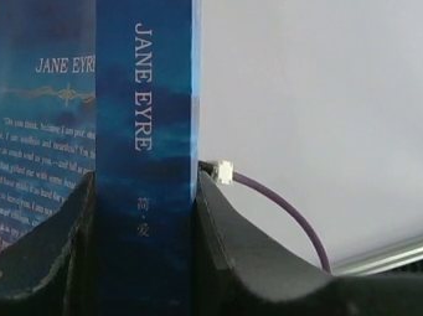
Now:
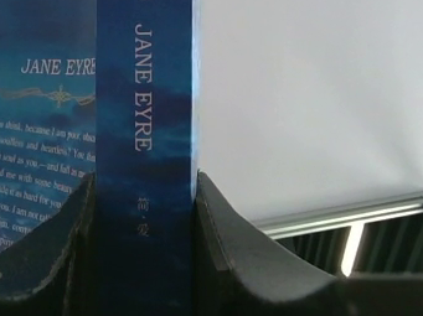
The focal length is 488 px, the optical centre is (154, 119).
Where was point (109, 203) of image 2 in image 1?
on the gripper
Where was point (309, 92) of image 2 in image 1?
[346, 123]
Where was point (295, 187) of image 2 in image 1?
[361, 222]
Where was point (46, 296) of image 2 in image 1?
on the gripper
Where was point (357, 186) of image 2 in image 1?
out of view
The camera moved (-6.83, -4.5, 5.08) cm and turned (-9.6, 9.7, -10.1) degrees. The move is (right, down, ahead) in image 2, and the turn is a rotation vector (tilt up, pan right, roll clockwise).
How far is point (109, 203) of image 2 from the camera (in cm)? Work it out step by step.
Match in image 1: it moves with the camera, so can't triangulate
Depth by eye ~ 11.5 cm
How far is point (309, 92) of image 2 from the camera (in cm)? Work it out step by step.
Match in image 1: (346, 123)
Lens distortion: small
Without the rotation = (346, 123) rotated by (9.6, -9.7, 10.1) degrees = (261, 68)
Disparity in x = 261 - 309 = -48 px
Pixels from centre = 261 - 154 = 107 px
Depth = (focal length * move right - pixels from centre * move ahead) / disparity = (488 * (-6.83) - 107 * 5.08) / (-48) = (-3333.04 - 543.56) / (-48) = -3876.6 / (-48) = 80.8 cm
